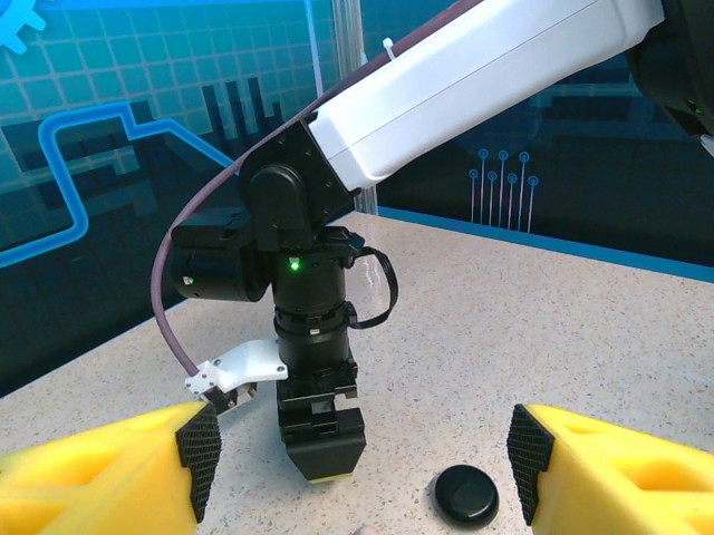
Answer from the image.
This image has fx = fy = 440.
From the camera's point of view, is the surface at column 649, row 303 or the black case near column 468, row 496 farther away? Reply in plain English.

That's the surface at column 649, row 303.

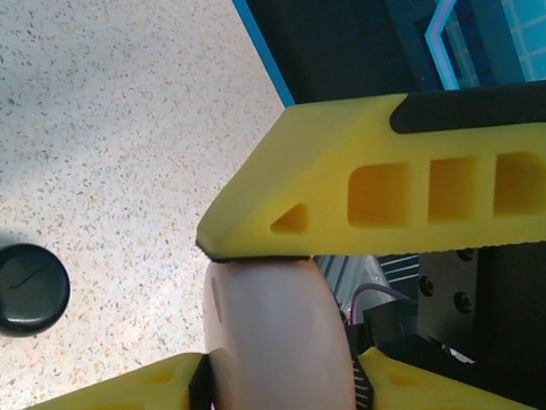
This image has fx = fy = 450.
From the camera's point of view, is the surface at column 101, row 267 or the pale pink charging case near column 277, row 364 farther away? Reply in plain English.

That's the surface at column 101, row 267.

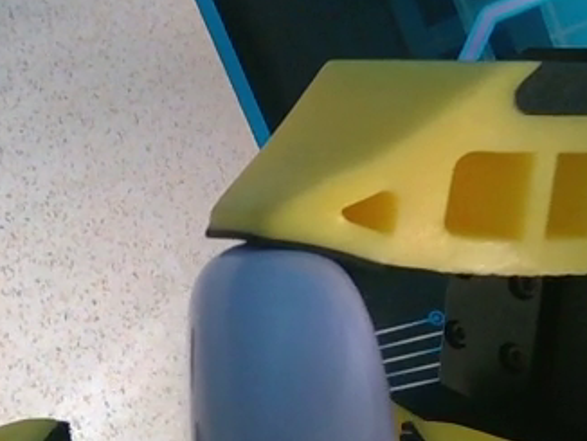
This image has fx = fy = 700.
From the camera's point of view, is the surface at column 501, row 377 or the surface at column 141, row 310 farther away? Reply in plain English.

That's the surface at column 141, row 310.

